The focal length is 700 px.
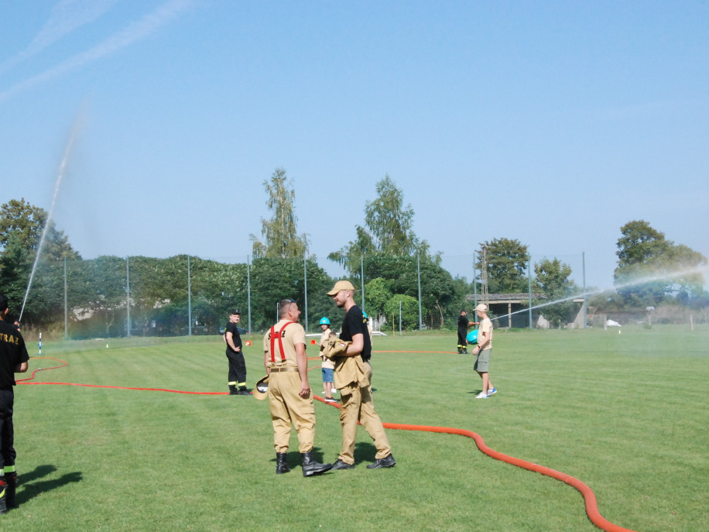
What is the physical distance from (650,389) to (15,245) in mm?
47937

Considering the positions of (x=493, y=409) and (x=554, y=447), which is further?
(x=493, y=409)

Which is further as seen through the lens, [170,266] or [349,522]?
[170,266]

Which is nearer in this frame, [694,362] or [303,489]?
[303,489]

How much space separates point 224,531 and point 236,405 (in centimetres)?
832

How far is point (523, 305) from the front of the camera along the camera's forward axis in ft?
205

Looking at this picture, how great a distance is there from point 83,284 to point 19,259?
4.74 meters

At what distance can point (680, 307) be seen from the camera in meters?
53.7

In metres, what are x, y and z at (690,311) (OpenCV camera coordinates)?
(25.38, 3.46, 52.92)

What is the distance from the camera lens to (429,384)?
1729 centimetres

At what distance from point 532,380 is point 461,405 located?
4701 millimetres

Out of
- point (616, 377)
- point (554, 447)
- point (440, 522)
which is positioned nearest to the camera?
point (440, 522)

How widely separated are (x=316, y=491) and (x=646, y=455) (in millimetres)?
4086

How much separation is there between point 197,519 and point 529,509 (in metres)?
3.01

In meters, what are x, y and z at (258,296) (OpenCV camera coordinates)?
(-7.36, 2.37, 53.67)

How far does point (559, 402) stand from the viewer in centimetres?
1321

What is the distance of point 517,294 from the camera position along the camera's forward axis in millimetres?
65416

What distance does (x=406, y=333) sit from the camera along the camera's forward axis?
5326 centimetres

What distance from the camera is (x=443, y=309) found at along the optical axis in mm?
57429

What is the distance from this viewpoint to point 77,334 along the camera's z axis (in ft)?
161

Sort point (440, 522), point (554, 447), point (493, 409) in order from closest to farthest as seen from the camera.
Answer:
point (440, 522)
point (554, 447)
point (493, 409)

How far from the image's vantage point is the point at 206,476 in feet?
26.4

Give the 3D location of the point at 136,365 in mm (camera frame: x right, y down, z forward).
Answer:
(-8287, 3771, 26733)
